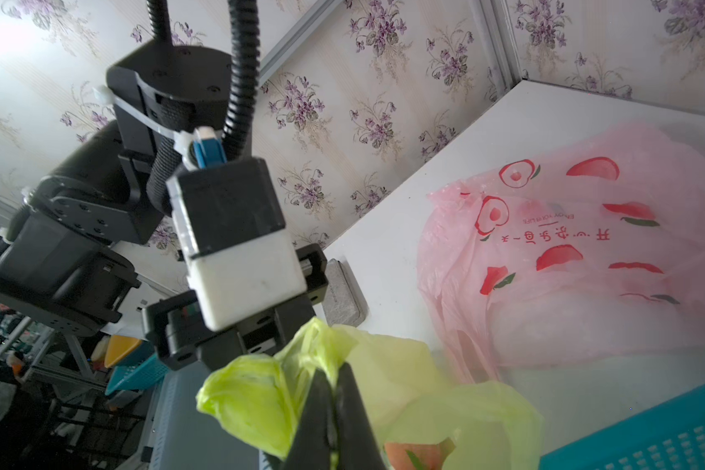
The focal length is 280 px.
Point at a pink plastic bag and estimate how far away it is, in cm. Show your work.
Position in the image: (572, 249)
Endpoints: (560, 150), (590, 359)
Span in pixels = √((590 - 560)² + (359 - 150)²) = 211 px
Actual span ≈ 29.3 cm
Distance from the camera = focal length · actual span / span in pixels = 280 · 29.3 / 211 = 38.9 cm
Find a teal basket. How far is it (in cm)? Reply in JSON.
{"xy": [140, 377], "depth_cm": 82.8}
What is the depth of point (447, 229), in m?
0.50
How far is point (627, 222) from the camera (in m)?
0.36
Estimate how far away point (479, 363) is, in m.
0.38
